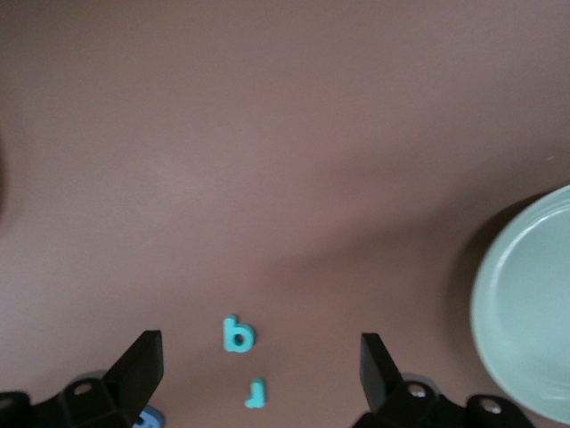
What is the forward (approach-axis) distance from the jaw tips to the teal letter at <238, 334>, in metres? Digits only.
0.138
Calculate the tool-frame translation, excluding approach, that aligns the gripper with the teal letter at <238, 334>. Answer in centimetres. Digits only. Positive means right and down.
[-3.2, 6.3]
